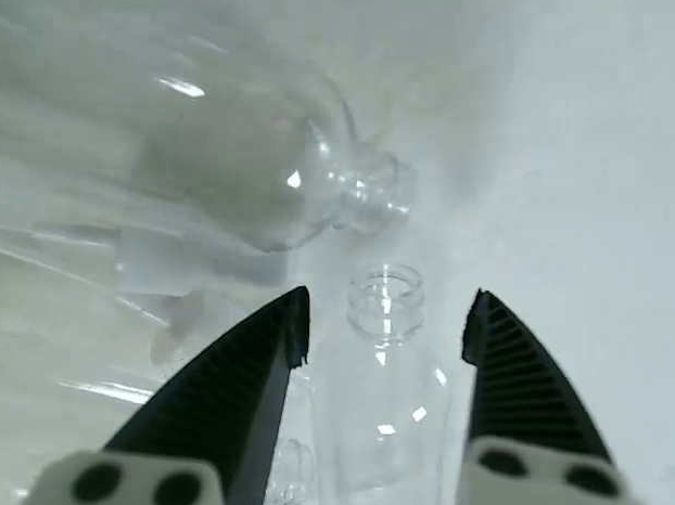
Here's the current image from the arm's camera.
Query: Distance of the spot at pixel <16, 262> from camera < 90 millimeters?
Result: No
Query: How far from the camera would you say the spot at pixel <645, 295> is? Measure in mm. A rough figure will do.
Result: 177 millimeters
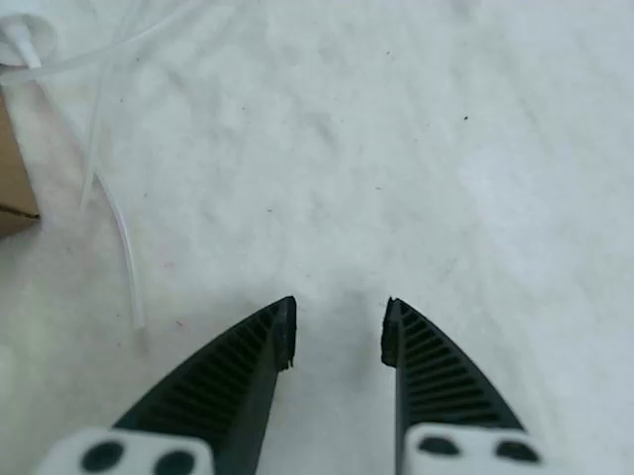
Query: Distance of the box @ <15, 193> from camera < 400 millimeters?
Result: Yes
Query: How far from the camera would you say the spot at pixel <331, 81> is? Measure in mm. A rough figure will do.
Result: 199 millimeters
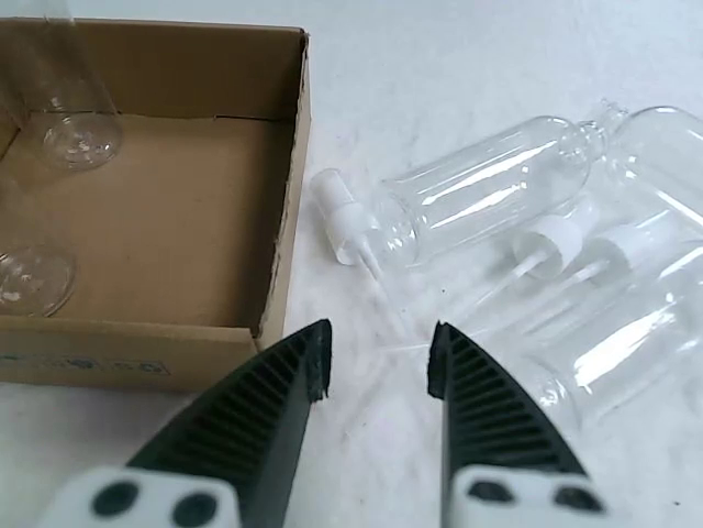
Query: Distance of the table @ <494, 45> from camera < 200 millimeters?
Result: No
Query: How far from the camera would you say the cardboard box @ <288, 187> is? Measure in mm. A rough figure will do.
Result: 188 millimeters
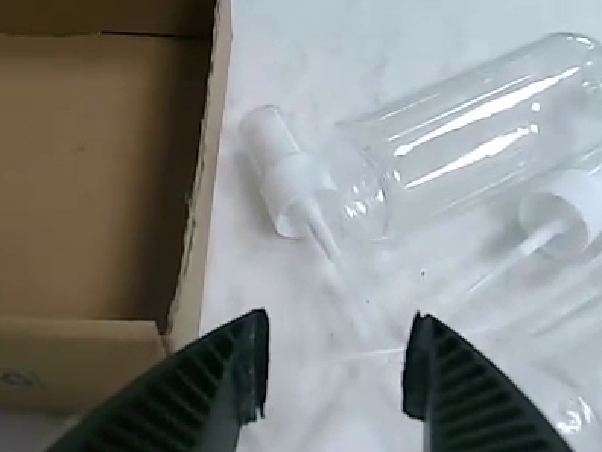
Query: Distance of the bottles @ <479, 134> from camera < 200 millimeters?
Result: No
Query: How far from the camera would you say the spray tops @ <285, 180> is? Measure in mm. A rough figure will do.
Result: 211 millimeters
